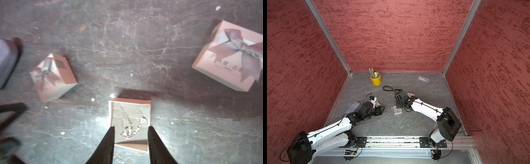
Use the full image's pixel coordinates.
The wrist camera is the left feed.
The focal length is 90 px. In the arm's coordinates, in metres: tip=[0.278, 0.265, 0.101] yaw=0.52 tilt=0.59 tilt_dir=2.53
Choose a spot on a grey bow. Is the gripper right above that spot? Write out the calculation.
Grey bow: at (52, 76)
Going straight down, the gripper lands at: (141, 112)
Offset right in the picture ≈ -0.182 m
Offset up in the picture ≈ 0.061 m
Picture right, in the arm's axes = (cos(yaw), sin(yaw)) = (cos(0.52), sin(0.52)) = (0.868, 0.497)
Picture up, in the arm's axes = (-sin(yaw), cos(yaw)) = (-0.497, 0.868)
Move = offset right * picture right + offset up * picture up = -0.182 * (0.868, 0.497) + 0.061 * (-0.497, 0.868) = (-0.188, -0.038) m
Target = tip + move = (0.278, 0.265) + (-0.188, -0.038) = (0.090, 0.227) m
Length of the move = sqrt((-0.188)^2 + (-0.038)^2) = 0.192 m
Lined up (within 0.02 m)? 0.192 >= 0.02, so no
